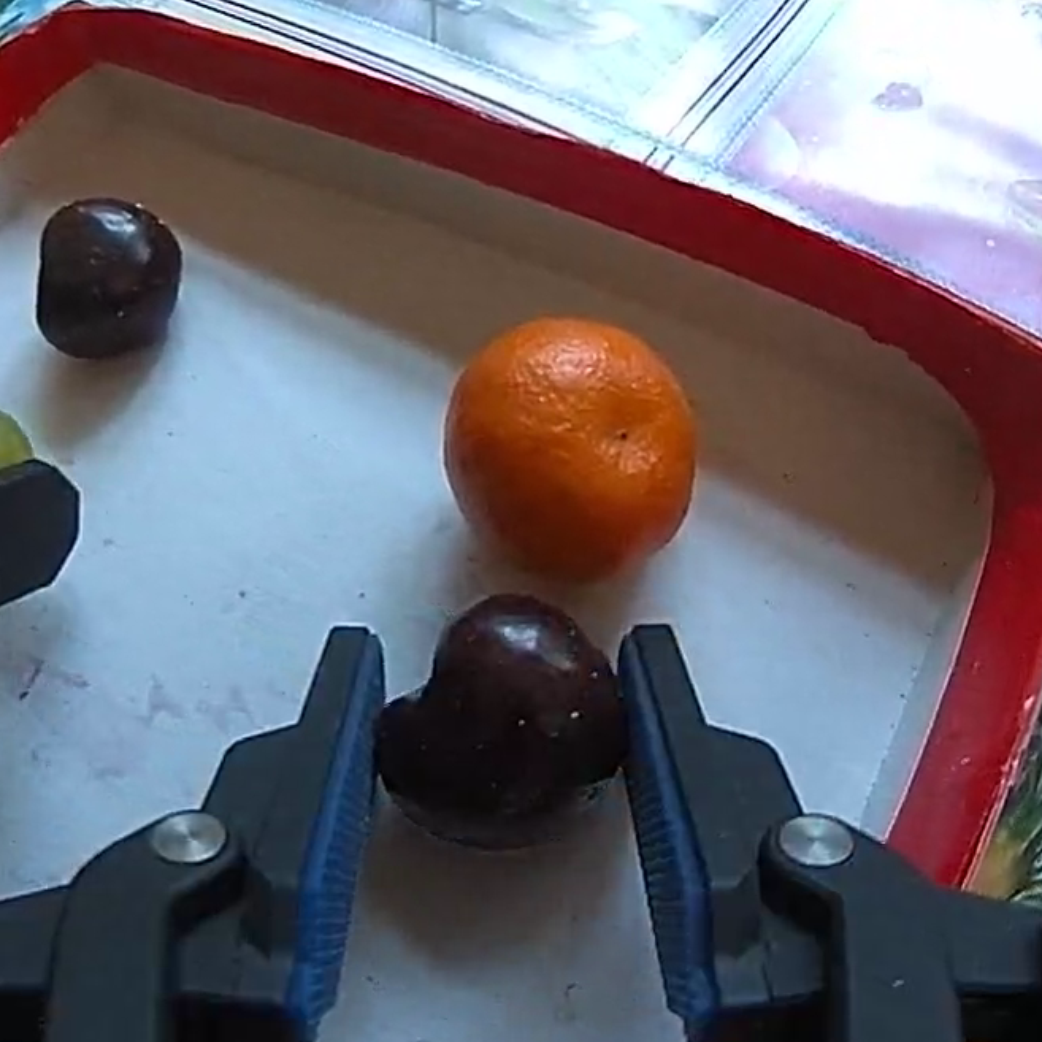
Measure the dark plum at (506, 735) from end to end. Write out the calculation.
Actual size: about 2.4 cm
Edges: (433, 662), (579, 808)
Size in the image = sqrt((579 - 433)^2 + (808 - 662)^2) = 206 px
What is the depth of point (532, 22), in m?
0.202
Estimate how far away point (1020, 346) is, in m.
0.118
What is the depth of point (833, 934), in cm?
6.5
